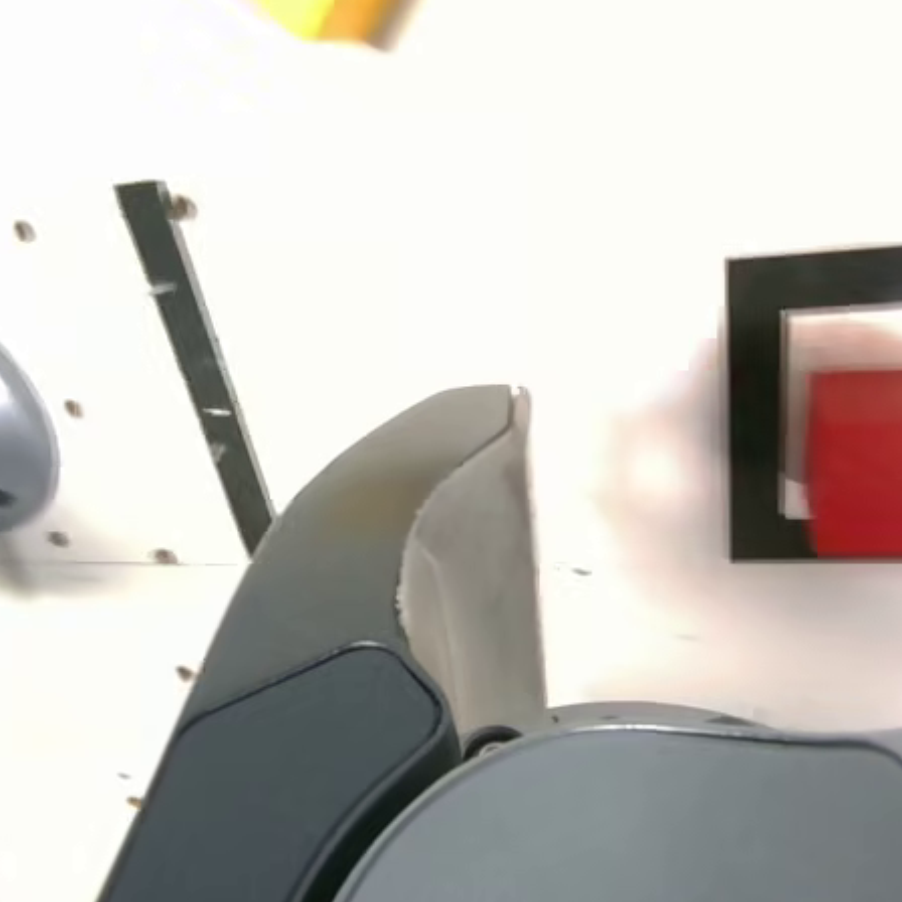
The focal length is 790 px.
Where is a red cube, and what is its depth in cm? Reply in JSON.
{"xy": [896, 437], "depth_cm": 20.0}
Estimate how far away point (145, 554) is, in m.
0.331
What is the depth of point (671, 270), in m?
0.231
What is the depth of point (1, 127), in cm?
25.1
